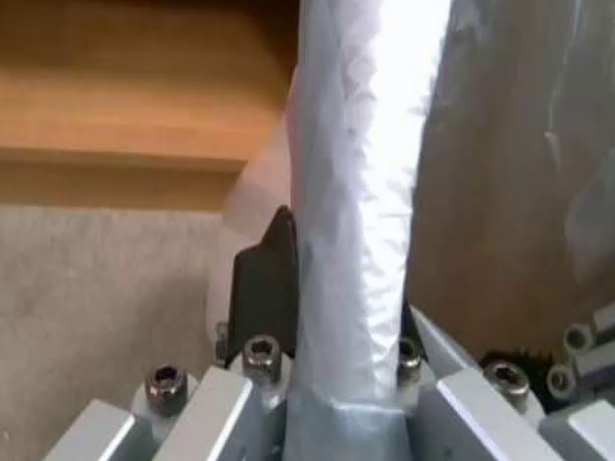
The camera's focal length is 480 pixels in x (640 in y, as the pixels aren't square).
Tell me if pixel [6, 57] is nearer to the camera than 0.22 m. Answer: No.
Which one is farther, camera-wise: pixel [74, 218] or pixel [524, 451]? Use a full sentence. Answer: Of the pair pixel [74, 218] and pixel [524, 451], the one farther out is pixel [74, 218].
Am I right that pixel [339, 454] is closer to the camera than pixel [116, 18], or not? Answer: Yes.
Pixel [177, 251] closer than 0.9 m to the lens? Answer: Yes.
What is the distance between the camera and pixel [129, 34]? (in m) Use a full sentence. Answer: As far as I can tell, pixel [129, 34] is 0.506 m from the camera.
From pixel [339, 454], how far is pixel [116, 18]? (in m) Use a full sentence. Answer: The actual distance between pixel [339, 454] and pixel [116, 18] is close to 0.521 m.
